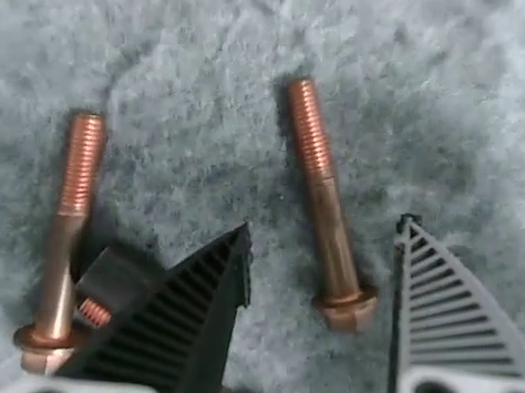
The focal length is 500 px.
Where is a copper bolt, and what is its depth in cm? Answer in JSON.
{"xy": [327, 208], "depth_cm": 14.5}
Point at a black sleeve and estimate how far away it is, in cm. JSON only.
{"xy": [114, 280], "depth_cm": 13.7}
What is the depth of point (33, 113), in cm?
14.6
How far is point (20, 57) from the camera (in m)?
0.145
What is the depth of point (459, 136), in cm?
15.4
